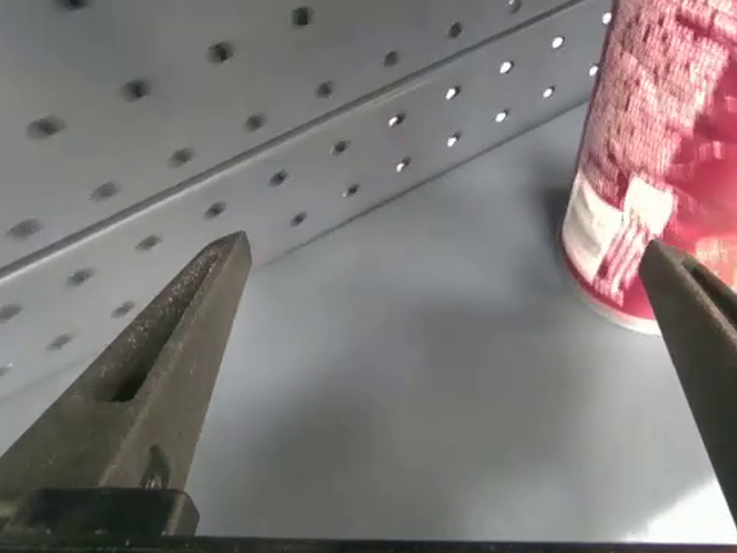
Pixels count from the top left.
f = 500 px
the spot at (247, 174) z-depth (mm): 173
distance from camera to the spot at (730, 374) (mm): 87
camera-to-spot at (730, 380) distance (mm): 87
